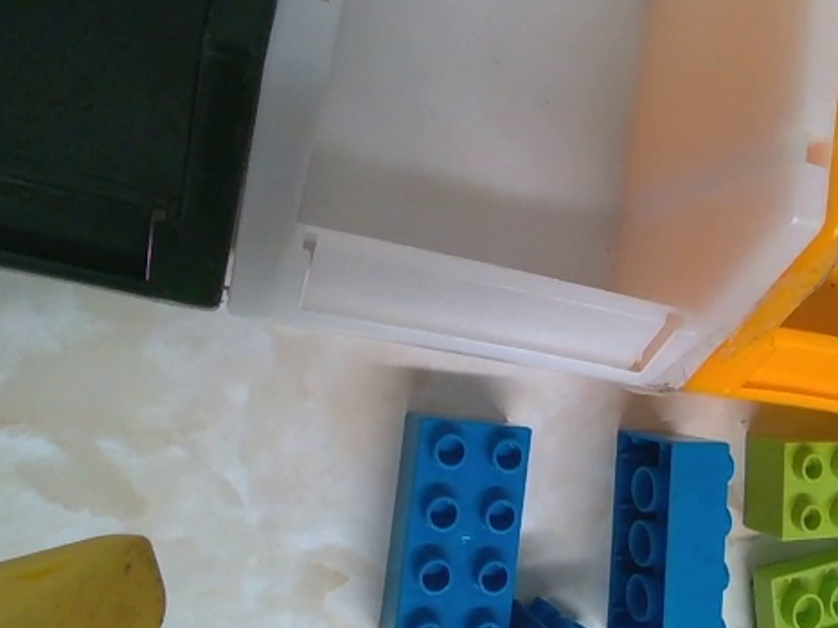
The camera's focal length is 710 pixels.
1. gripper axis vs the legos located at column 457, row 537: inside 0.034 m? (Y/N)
N
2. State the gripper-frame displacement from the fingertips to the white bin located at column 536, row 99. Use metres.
Right: 0.007 m, up: 0.037 m and forward: 0.157 m
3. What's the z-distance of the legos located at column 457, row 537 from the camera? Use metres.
About 0.187 m
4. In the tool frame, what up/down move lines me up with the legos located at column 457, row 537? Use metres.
Down: 0.062 m
